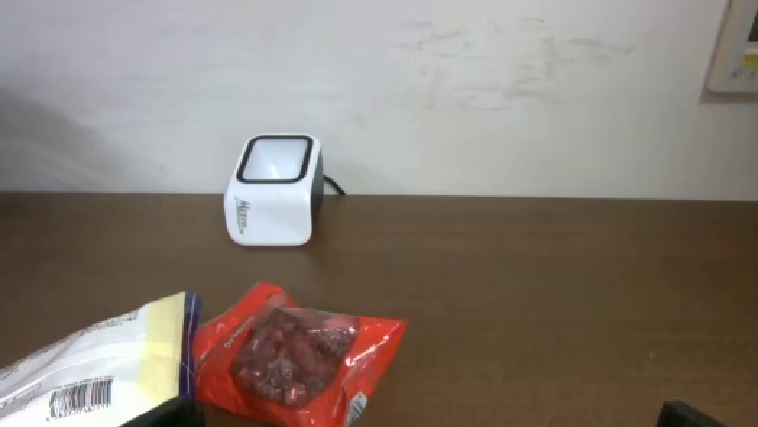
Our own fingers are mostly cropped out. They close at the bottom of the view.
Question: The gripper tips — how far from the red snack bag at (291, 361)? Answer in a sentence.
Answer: The gap from the gripper tips to the red snack bag at (291, 361) is around 21.8 cm.

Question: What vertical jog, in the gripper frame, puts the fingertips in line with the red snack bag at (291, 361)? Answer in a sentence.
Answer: The gripper's vertical error to the red snack bag at (291, 361), expressed in its own frame, is 11.3 cm down.

